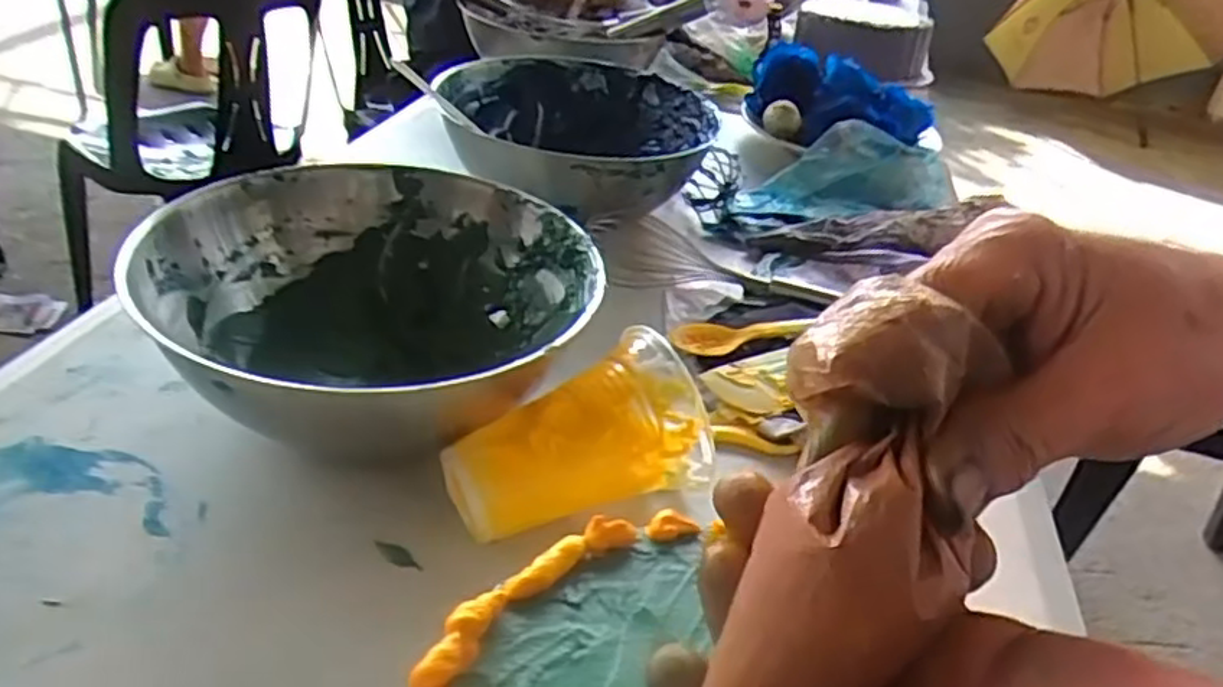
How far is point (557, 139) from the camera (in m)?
0.691
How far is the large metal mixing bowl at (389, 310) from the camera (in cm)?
48.6
